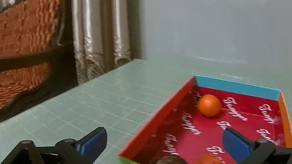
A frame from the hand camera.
> Estimate the round orange located at (208,105)'s real width, not how big it looks in the image.
About 4 cm, judging by the image.
> depth of the red box located at (285,111)
Somewhere near 23 cm.
> Depth to the green grid mat located at (103,96), please.
I'd say 40 cm.
